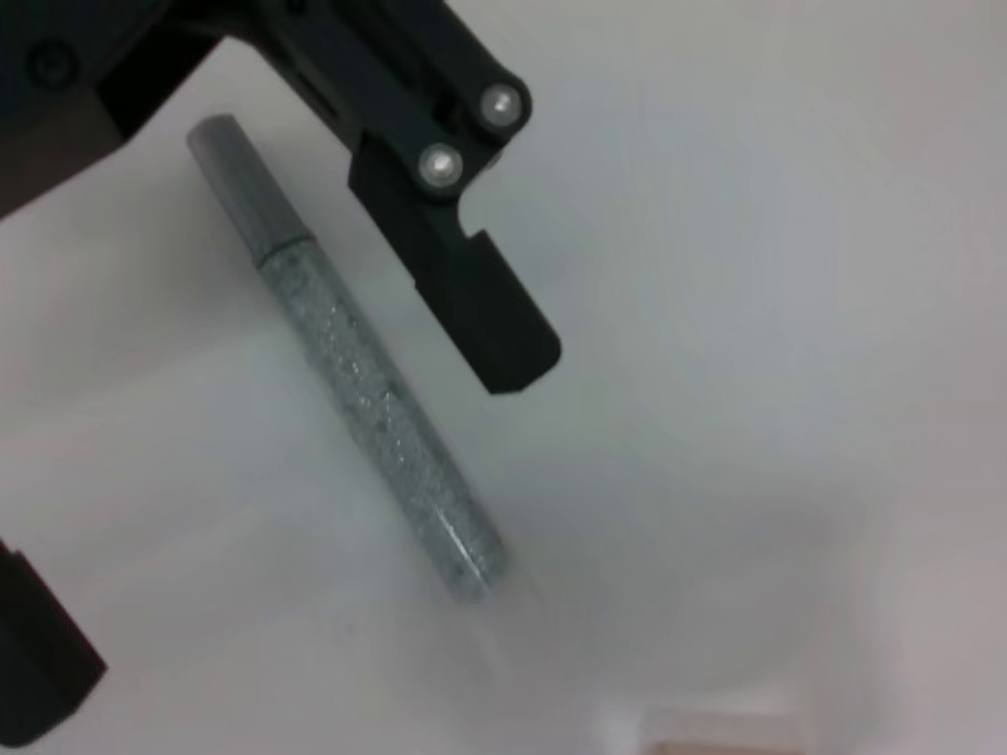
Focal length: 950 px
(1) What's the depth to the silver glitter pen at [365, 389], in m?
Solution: 0.191 m.
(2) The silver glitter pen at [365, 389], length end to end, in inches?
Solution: I'd guess 4.4 in.
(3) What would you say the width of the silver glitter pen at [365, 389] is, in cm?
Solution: Approximately 1.4 cm.
